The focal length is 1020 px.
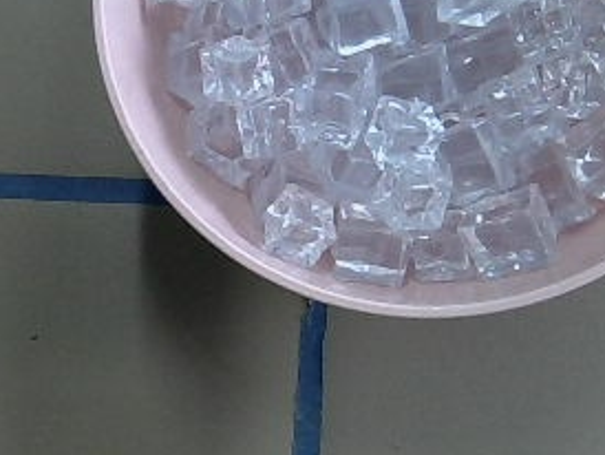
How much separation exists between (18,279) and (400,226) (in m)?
0.158

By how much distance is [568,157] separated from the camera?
35.0 cm

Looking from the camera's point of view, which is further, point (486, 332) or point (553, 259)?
point (486, 332)

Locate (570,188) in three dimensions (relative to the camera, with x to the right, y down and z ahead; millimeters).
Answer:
(88, -12, 350)

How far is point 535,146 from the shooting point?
350 millimetres

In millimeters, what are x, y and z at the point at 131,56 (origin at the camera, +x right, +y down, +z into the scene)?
(-57, -57, 338)

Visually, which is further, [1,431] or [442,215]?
[1,431]

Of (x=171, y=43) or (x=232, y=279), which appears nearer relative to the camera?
(x=171, y=43)

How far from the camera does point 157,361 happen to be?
15.71 inches

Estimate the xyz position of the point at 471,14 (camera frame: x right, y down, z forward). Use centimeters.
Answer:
(5.5, -7.0, 34.8)

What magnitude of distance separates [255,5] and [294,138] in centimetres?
4.8

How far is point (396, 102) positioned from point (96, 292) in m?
0.143

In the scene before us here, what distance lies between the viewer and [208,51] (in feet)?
1.163

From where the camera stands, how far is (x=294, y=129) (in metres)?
0.351

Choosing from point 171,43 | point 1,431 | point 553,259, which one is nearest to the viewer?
point 553,259

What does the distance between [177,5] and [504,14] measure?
10.9 cm

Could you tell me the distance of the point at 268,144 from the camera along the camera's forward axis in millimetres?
353

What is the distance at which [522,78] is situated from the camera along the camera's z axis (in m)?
0.350

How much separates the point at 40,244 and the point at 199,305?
2.74 inches

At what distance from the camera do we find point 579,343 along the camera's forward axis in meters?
0.400

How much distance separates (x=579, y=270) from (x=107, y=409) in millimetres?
189

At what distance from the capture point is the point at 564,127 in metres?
0.351

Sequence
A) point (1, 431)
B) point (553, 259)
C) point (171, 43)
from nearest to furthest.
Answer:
point (553, 259) < point (171, 43) < point (1, 431)
